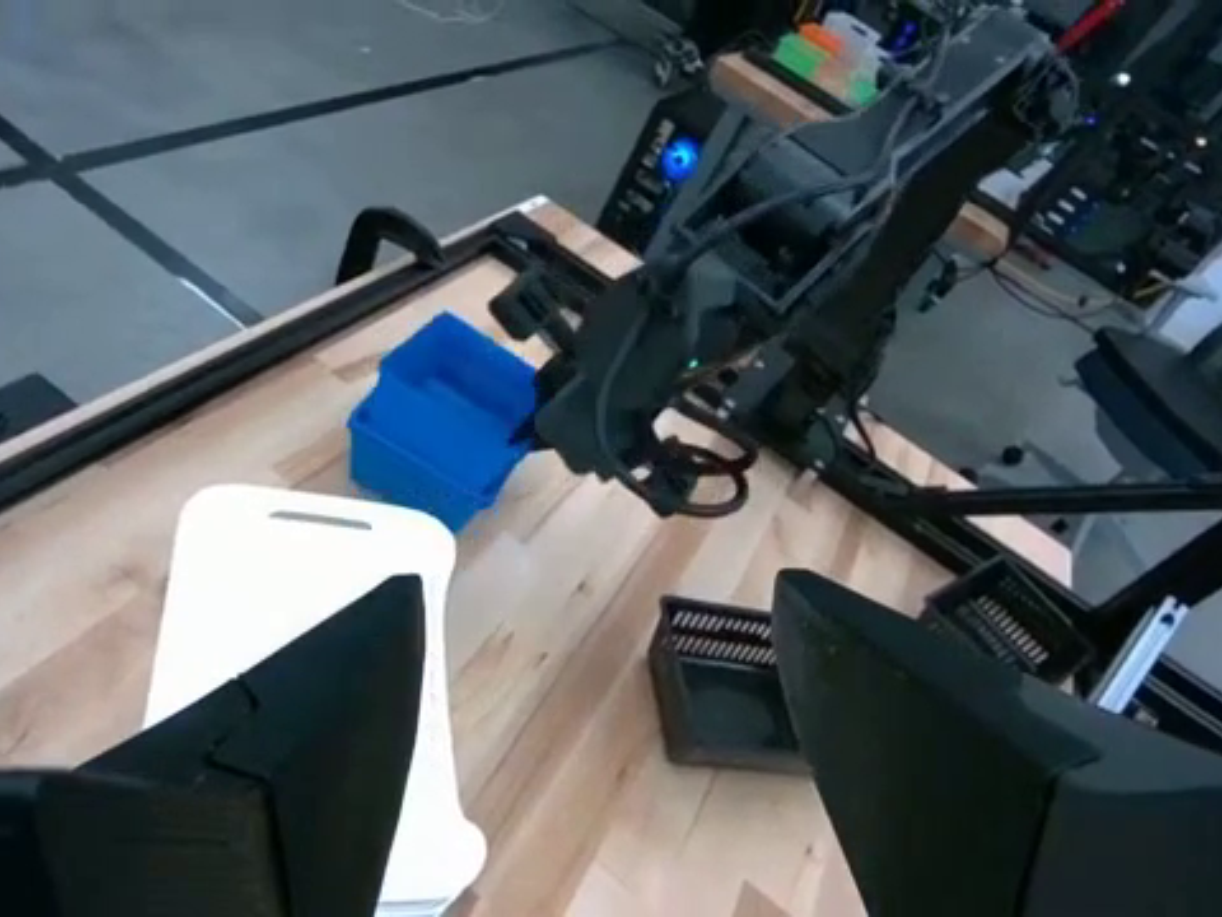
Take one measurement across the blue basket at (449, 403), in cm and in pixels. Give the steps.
Actual size ≈ 11.5 cm
Edges: (378, 384), (515, 462)
Size in the image = sqrt((515 - 378)^2 + (462 - 384)^2) = 158 px
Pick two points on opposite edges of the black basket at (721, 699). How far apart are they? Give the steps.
Actual size ≈ 11.0 cm
Edges: (706, 604), (737, 764)
Size in the image = sqrt((737 - 706)^2 + (764 - 604)^2) = 163 px
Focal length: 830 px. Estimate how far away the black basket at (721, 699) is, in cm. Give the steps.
Distance = focal length * actual size / size in the image = 830 * 11.0 / 163 = 56.0 cm
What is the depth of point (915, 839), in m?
0.074
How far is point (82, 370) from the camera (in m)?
1.621
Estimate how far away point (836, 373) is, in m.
0.780
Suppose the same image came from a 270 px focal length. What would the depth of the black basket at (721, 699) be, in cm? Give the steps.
Distance = focal length * actual size / size in the image = 270 * 11.0 / 163 = 18.2 cm
